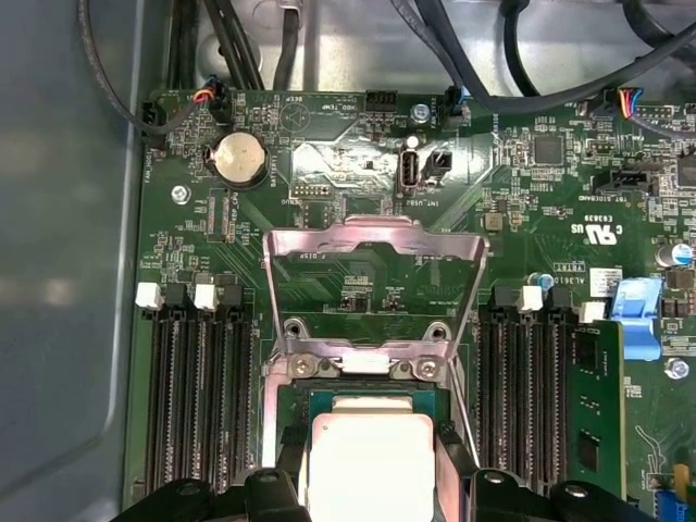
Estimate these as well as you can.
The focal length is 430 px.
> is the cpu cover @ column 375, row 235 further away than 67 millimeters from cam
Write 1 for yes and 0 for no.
1
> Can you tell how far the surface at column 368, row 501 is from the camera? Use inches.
5.7 inches
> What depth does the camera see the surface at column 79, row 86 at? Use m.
0.134 meters
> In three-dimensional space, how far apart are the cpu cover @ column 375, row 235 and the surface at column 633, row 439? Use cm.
13.6 centimeters
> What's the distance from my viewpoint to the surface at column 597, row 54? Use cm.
19.0 centimeters
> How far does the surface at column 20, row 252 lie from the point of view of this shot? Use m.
0.111 meters
